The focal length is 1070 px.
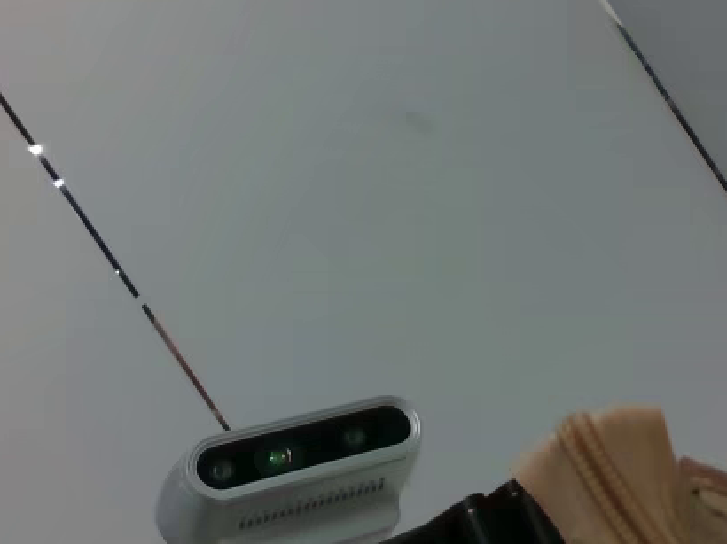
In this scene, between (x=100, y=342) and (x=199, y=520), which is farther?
(x=100, y=342)

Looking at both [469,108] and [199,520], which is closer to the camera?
[199,520]

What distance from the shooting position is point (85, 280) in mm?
769

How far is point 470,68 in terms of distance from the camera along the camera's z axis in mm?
778

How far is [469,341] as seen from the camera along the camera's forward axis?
2.557 ft

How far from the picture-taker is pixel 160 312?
770 mm

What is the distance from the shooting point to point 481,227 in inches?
30.68

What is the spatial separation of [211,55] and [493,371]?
0.304 metres

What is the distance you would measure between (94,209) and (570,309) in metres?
0.348

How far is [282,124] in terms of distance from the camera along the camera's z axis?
2.534 feet

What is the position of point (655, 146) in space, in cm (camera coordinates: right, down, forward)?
(21.6, -9.3, 78.6)

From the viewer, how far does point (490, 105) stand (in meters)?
0.779

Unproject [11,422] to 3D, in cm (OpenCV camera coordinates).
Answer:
(-24.4, 10.5, 76.8)

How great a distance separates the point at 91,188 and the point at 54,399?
15.0cm

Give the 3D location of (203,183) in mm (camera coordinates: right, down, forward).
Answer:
(-114, -63, 771)

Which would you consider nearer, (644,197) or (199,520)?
(199,520)

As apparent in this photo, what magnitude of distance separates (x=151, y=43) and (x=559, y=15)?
29.5cm

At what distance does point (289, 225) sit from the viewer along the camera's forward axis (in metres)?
0.773

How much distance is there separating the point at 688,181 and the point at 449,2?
221 mm

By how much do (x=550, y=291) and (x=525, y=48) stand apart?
17.9 cm

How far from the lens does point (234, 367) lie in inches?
30.42
